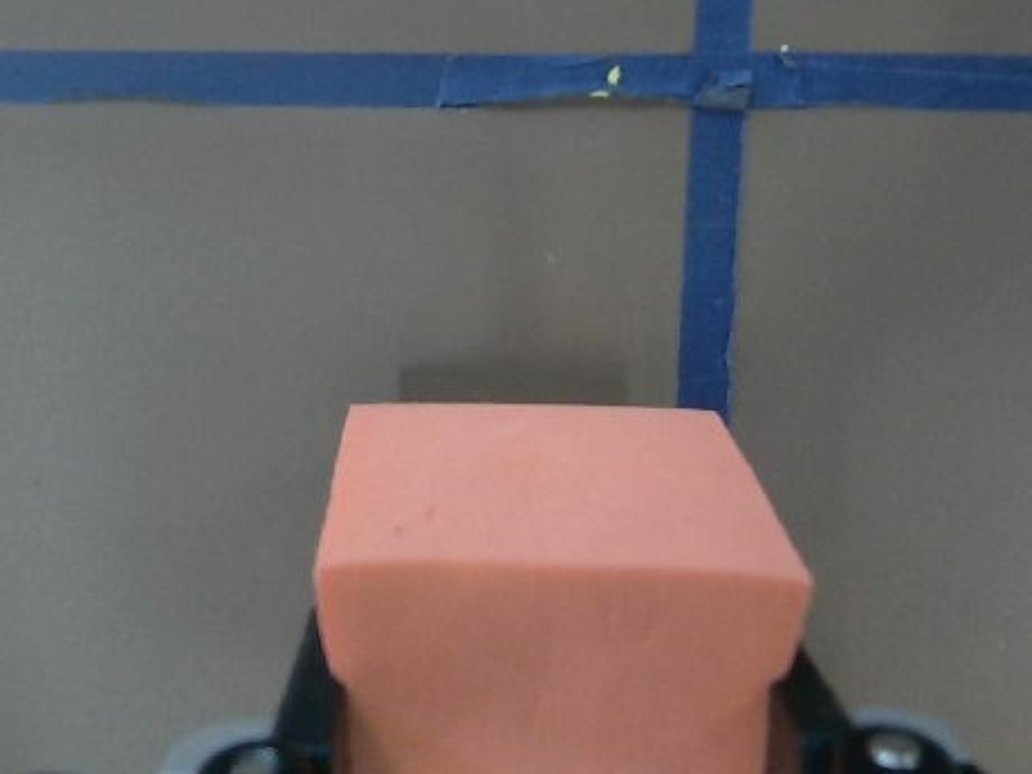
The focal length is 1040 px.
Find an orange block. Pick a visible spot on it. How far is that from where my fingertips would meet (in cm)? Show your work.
Where the fingertips would meet: at (539, 656), depth ≈ 16.0 cm
Orange block: at (564, 591), depth ≈ 12.4 cm
Forward = object depth - fingertip depth = 12.4 - 16.0 = -3.6 cm
Right of the fingertips ≈ 0.0 cm
Down from the fingertips ≈ -2.1 cm
Distance = √(forward² + right² + down²) = √((-3.6)² + 0.0² + (-2.1)²) = 4.2 cm
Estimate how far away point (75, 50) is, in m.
0.193
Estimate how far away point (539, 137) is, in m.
0.190
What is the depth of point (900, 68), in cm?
18.4
